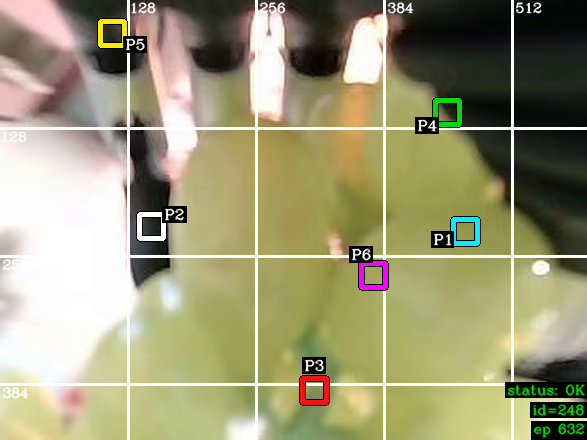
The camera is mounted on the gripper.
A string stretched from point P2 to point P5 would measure 5.1 cm.
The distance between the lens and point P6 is 7.3 cm.
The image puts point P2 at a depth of 13.4 cm.
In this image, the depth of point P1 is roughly 7.1 cm.
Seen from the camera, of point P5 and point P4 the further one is point P5.
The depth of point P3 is 7.7 cm.
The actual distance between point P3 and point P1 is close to 3.2 cm.
